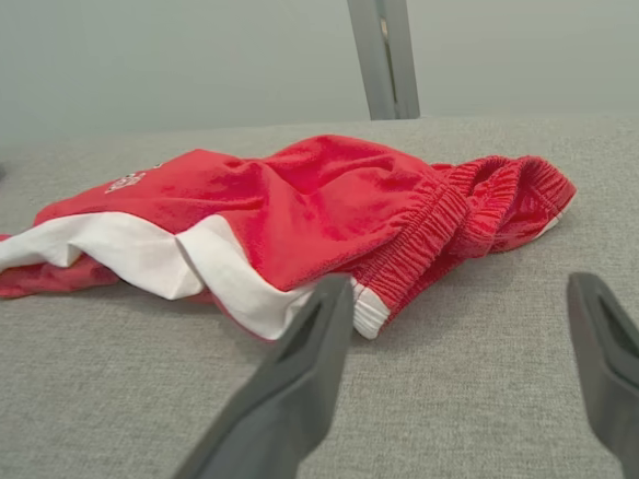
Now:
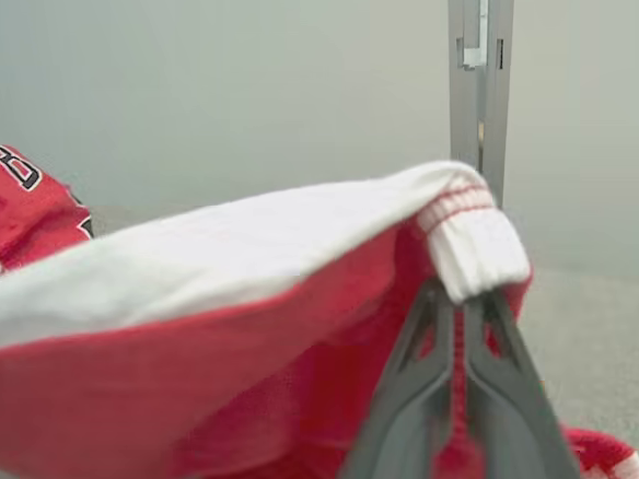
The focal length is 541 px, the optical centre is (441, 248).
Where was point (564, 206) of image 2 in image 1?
[477, 80]
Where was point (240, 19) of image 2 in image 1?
out of view
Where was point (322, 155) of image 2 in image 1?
[224, 71]
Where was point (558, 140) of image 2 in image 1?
[460, 12]
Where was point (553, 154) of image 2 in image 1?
[457, 28]
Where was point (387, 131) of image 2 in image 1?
[287, 32]
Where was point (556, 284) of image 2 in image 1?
[476, 116]
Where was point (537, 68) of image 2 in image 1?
out of view
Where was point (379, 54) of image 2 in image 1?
out of view
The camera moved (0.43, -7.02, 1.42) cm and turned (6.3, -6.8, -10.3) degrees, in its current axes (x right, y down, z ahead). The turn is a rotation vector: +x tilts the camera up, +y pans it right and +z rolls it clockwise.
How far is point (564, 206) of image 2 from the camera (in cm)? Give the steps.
Same point in image 1: (477, 80)
Lens distortion: small
Without the rotation = (477, 80) rotated by (-6.3, 6.8, 10.3) degrees = (564, 155)
Parallax in y = 155 − 206 = -51 px
Pixels from centre = 155 − 248 = -93 px
Depth = (focal length × move down − pixels from centre × move ahead) ÷ parallax = (541 × (-7.02) − (-93) × 1.42) ÷ (-51) = (-3797.82 − (-132.06)) ÷ (-51) = -3665.76 ÷ (-51) = 71.9 cm
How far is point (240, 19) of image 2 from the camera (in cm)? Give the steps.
Same point in image 1: out of view, so can't triangulate
Depth ≈ 72.7 cm
